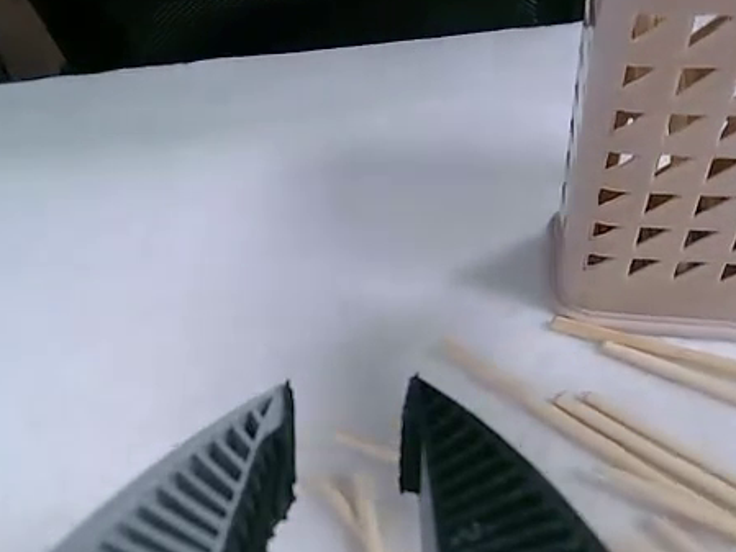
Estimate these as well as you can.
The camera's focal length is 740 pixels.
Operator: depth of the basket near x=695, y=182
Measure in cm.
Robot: 23.2
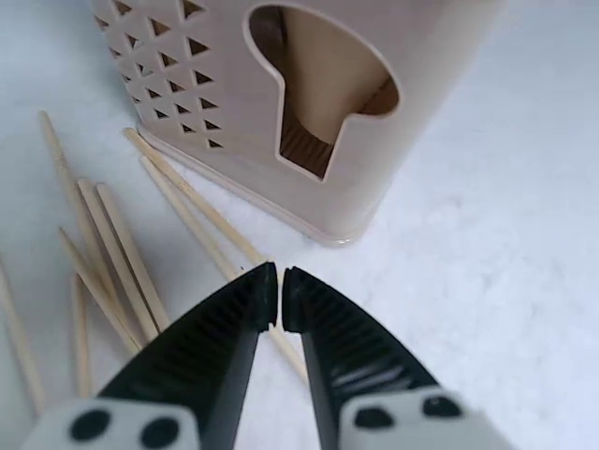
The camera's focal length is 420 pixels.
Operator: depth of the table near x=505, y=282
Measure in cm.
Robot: 22.7
